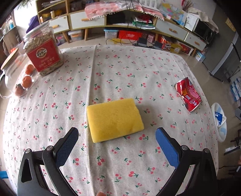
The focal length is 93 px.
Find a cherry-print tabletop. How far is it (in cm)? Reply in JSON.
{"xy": [120, 68], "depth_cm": 23.7}
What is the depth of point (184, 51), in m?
1.024
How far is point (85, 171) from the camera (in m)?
0.119
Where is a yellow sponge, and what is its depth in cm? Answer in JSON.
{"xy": [114, 119], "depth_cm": 14.0}
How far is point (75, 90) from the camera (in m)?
0.189
